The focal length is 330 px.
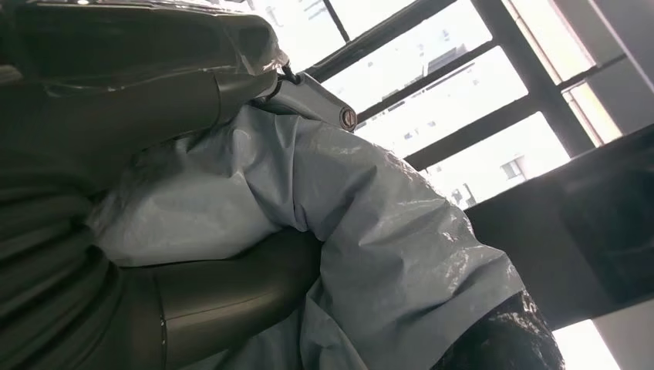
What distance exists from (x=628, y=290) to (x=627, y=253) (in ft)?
0.10

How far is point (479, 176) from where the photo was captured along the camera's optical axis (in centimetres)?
285.3

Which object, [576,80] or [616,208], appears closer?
[616,208]

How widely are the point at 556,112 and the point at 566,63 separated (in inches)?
14.09

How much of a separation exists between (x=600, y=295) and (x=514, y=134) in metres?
2.82

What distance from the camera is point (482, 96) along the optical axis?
278.5 cm

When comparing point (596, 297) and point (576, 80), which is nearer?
point (596, 297)

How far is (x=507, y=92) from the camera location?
106.25 inches

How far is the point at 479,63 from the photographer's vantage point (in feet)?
9.06

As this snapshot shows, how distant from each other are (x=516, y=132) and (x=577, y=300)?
2.83 m

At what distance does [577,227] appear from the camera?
0.30 meters

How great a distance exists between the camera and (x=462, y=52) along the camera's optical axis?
2.78 meters

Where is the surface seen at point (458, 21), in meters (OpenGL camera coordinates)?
(1.097, 1.346, -2.766)

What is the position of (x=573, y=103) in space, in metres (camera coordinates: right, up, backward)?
(1.846, 0.593, -2.472)

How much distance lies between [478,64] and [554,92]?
0.62m

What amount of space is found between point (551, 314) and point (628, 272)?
73mm

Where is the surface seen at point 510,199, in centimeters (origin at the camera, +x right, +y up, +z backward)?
(17.4, -1.6, -31.5)

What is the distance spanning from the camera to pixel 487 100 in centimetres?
277.7

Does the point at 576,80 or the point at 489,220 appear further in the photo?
the point at 576,80

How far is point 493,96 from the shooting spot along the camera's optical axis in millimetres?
2749

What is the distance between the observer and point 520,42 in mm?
2539
